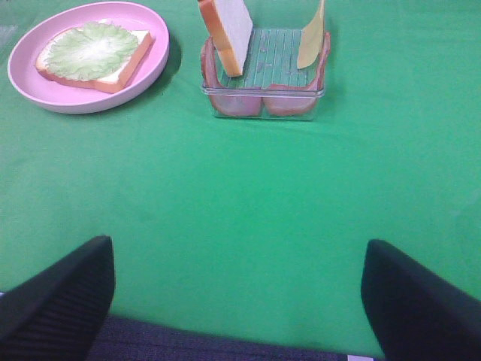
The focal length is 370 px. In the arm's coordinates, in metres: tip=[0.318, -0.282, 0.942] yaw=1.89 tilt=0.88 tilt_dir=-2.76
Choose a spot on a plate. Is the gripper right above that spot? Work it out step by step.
Plate: pixel (54, 97)
Spot straight below the gripper: (255, 334)
Offset right in the image ~ -0.245 m
Offset up in the image ~ 0.280 m
Image right, in the arm's axes = (cos(yaw), sin(yaw)) = (cos(1.89), sin(1.89)) = (-0.314, 0.949)
Image up, in the arm's axes = (-sin(yaw), cos(yaw)) = (-0.949, -0.314)
Move = offset right * image right + offset up * image up = -0.245 * (-0.314, 0.949) + 0.280 * (-0.949, -0.314) = (-0.189, -0.320) m
Target = tip + move = (0.318, -0.282) + (-0.189, -0.320) = (0.129, -0.602) m
Length of the move = sqrt((-0.189)**2 + (-0.320)**2) = 0.372 m
Lined up (within 0.02 m)? 0.372 >= 0.02, so no
